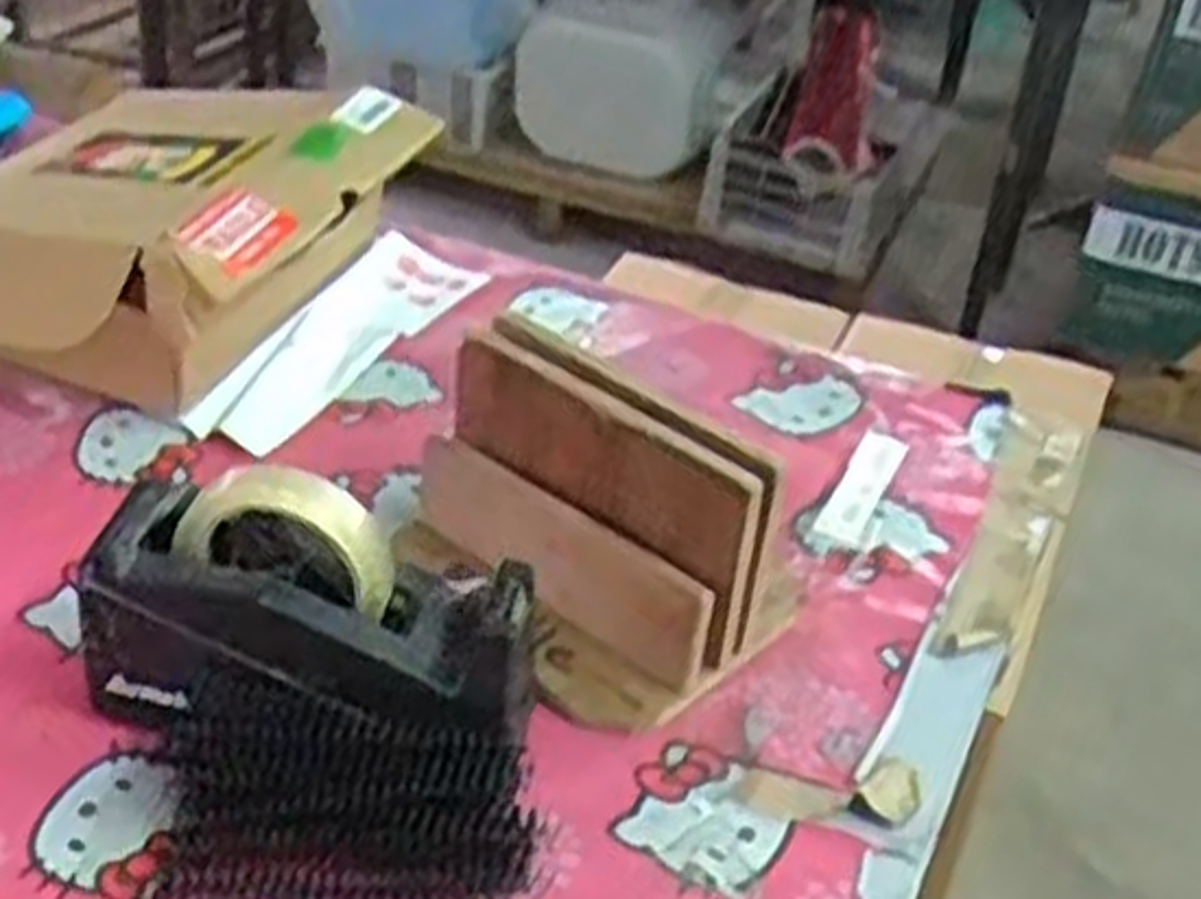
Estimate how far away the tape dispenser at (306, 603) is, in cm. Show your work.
Edge pixels: (77, 586), (532, 612)
True size ≈ 20.7 cm
Apparent size = √((532 - 77)² + (612 - 586)²) = 456 px
Focal length ≈ 1540 px
Depth = focal length × true size / apparent size = 1540 × 20.7 / 456 = 69.9 cm
